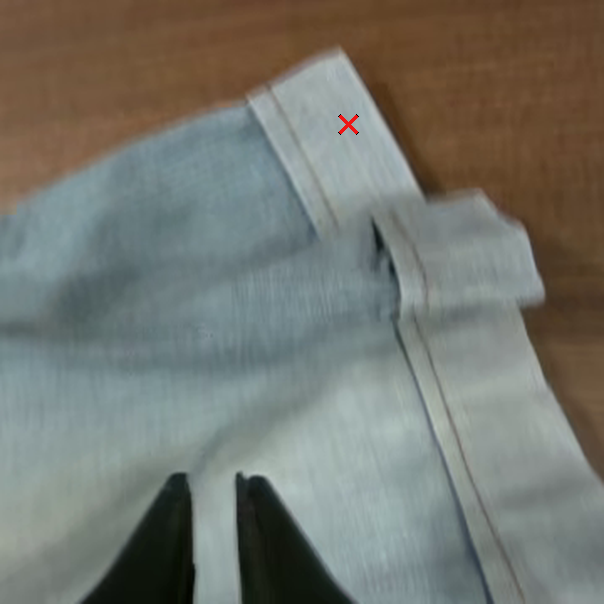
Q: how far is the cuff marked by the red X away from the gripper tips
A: 5.5 inches
